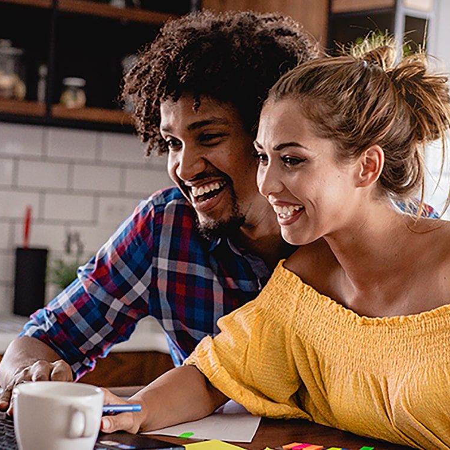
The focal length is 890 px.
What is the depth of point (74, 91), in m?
3.057
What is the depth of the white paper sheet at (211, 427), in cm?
122.9
